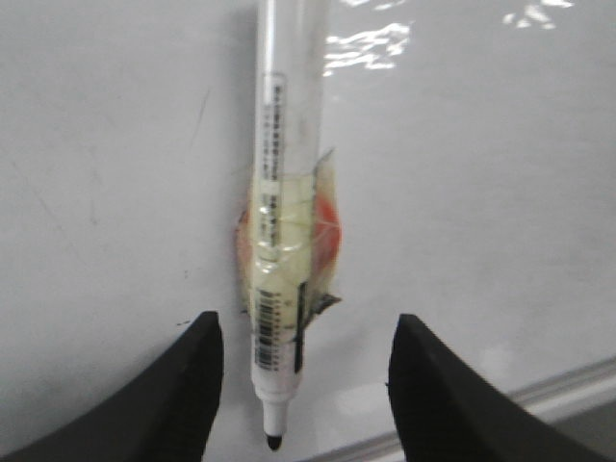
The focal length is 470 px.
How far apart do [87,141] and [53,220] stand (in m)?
0.023

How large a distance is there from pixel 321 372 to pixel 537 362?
0.271 ft

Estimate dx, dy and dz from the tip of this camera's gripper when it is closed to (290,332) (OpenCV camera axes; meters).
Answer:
(-0.004, -0.001, 0.009)

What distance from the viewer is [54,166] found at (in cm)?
12.1

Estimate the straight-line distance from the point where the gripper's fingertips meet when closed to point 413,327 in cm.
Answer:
2.7

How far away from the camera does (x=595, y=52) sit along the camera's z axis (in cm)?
14.4

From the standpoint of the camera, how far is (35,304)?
13.1cm

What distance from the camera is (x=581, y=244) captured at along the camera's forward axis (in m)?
0.165

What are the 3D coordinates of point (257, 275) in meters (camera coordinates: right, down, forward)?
(-0.013, 0.016, 0.120)

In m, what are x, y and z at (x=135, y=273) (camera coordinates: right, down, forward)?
(-0.049, 0.017, 0.134)

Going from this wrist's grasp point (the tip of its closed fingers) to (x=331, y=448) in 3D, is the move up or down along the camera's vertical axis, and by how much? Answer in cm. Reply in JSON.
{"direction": "down", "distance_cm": 5.0}

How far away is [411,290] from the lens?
0.511 ft

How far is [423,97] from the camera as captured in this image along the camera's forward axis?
0.451 feet

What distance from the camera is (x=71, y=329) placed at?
135mm

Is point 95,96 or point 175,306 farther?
point 175,306

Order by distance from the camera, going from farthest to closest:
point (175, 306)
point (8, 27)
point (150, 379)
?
point (175, 306) > point (8, 27) > point (150, 379)

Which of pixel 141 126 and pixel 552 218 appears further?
pixel 552 218

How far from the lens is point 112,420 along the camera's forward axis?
0.225ft

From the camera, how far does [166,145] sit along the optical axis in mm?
126

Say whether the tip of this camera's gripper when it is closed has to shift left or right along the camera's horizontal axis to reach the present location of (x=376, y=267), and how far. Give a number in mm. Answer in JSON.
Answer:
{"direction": "right", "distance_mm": 22}

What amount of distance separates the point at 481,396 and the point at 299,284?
0.174 ft

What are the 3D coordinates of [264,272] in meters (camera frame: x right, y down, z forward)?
(-0.011, 0.015, 0.118)

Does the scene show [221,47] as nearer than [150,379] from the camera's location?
No

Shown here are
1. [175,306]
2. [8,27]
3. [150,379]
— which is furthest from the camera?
[175,306]

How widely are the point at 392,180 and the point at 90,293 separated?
0.302 feet

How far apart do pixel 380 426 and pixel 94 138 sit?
0.134 m

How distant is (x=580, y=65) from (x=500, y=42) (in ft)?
0.094
